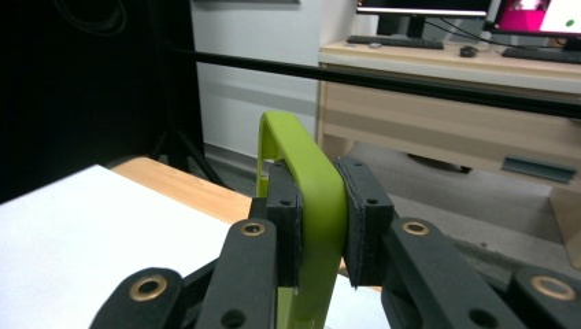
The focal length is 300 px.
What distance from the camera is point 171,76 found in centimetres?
147.2

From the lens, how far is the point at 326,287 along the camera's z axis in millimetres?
92

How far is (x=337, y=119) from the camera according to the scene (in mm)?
1457

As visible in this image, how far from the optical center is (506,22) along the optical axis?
49.41 inches

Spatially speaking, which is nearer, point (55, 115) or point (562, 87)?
point (562, 87)

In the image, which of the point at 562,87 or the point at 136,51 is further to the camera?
the point at 136,51

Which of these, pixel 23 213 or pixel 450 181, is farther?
pixel 450 181

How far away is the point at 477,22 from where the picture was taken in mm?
1621

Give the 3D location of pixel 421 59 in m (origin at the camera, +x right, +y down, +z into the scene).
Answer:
(0.502, -0.398, 1.130)

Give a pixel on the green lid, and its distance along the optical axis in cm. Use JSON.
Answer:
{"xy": [311, 199], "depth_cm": 8.2}

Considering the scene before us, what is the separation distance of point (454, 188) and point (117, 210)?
1.72m

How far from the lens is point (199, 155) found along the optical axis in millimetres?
1641

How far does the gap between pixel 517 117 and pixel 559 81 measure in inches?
6.28

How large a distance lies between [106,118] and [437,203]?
170.2 centimetres

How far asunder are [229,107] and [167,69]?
15.98 inches

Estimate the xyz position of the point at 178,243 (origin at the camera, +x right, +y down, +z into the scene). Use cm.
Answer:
(-15.9, 11.4, 42.6)

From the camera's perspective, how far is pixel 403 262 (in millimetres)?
62

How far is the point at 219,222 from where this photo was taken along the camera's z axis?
0.47 metres
